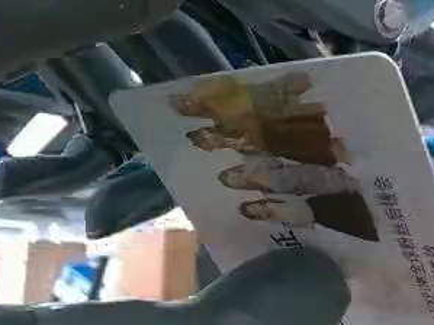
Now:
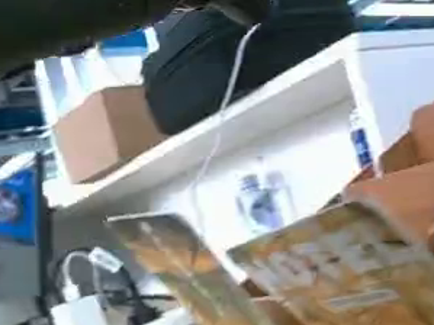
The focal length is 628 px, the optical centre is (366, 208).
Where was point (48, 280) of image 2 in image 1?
out of view
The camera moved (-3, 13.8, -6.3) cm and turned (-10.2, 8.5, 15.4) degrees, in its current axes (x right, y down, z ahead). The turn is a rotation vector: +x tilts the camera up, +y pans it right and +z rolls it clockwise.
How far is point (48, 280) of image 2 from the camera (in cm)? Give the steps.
Match in image 1: out of view, so can't triangulate
Depth ≈ 114.1 cm
